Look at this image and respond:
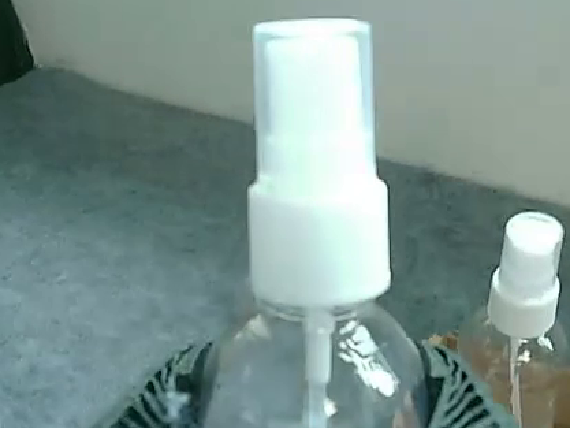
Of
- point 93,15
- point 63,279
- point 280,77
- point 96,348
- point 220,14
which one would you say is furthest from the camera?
point 93,15

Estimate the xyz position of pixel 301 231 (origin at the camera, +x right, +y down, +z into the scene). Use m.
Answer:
(0.002, 0.003, 0.093)

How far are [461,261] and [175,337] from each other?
7.07 inches

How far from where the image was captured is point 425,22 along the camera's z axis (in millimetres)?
402

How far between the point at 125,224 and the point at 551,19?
31.1 centimetres

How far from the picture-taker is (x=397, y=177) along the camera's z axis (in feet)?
1.51

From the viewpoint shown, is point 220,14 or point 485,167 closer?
point 485,167

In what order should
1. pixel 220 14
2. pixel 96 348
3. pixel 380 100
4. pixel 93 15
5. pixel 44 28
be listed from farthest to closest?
pixel 44 28 > pixel 93 15 > pixel 220 14 > pixel 380 100 > pixel 96 348

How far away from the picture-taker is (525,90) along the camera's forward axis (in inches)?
15.21

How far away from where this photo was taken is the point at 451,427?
95 millimetres

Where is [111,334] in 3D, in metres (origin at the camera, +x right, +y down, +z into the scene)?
(-0.101, 0.071, 0.368)

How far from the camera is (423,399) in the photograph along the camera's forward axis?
0.348ft

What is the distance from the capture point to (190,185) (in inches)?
19.03

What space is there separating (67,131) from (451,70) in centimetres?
34.5

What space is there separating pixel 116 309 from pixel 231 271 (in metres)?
0.07

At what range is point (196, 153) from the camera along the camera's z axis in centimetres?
51.8

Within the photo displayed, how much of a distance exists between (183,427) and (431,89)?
0.37 meters

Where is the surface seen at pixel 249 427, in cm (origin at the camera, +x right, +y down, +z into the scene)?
(-0.6, 3.6, 10.3)

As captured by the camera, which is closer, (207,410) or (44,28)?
(207,410)

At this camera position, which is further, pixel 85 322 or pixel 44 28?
pixel 44 28

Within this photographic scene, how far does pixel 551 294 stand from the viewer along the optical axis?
197 mm

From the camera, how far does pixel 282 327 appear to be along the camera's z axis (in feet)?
0.34

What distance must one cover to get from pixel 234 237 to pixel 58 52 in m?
0.36
